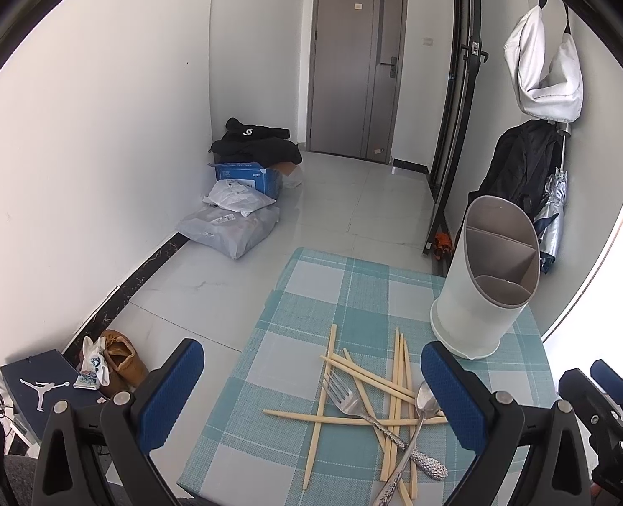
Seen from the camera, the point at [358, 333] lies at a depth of 301 millimeters.
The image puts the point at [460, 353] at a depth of 258 millimeters.
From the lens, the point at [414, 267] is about 1079 millimeters away.
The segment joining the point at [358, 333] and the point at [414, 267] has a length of 873 millimeters.
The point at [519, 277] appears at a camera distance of 240 millimeters.
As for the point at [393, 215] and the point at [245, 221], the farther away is the point at [393, 215].
